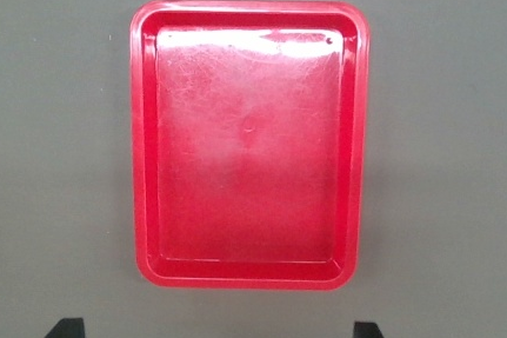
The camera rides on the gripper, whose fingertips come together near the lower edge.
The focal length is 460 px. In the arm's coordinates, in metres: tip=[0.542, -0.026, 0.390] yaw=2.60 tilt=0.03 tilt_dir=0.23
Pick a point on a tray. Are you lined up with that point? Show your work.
Tray: pixel (248, 146)
Spot straight below the gripper: (249, 169)
Offset right in the picture: about 0.000 m
Offset up in the picture: about 0.028 m
Picture right, in the arm's axes = (cos(yaw), sin(yaw)) = (cos(2.60), sin(2.60)) = (-0.857, 0.516)
Picture up, in the arm's axes = (-sin(yaw), cos(yaw)) = (-0.516, -0.857)
Move = offset right * picture right + offset up * picture up = 0.000 * (-0.857, 0.516) + 0.028 * (-0.516, -0.857) = (-0.014, -0.024) m
New position = tip + move = (0.542, -0.026) + (-0.014, -0.024) = (0.528, -0.050) m
Distance to move = sqrt((-0.014)^2 + (-0.024)^2) = 0.028 m
Lined up (within 0.02 m)? 0.028 >= 0.02, so no
